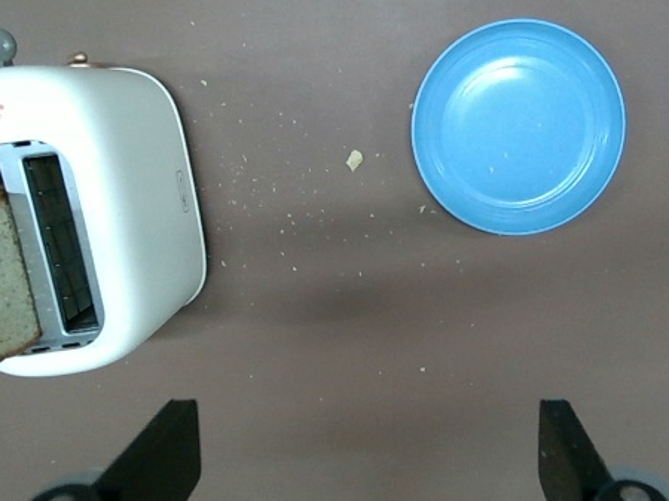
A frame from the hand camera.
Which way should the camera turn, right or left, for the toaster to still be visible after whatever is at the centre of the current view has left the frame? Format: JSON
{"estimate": "left"}
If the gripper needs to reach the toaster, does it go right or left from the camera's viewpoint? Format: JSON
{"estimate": "left"}
